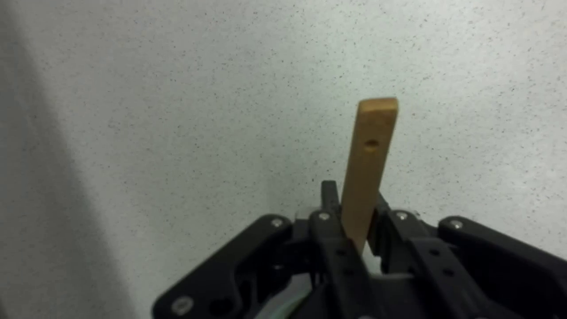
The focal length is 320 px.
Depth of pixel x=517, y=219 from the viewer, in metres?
0.286 metres

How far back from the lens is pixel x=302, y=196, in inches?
13.1 inches

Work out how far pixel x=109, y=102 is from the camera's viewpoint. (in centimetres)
37.4 centimetres

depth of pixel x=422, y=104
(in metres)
0.293 metres

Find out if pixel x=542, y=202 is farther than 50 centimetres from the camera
No

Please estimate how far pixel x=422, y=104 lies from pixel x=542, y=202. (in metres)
0.131 metres

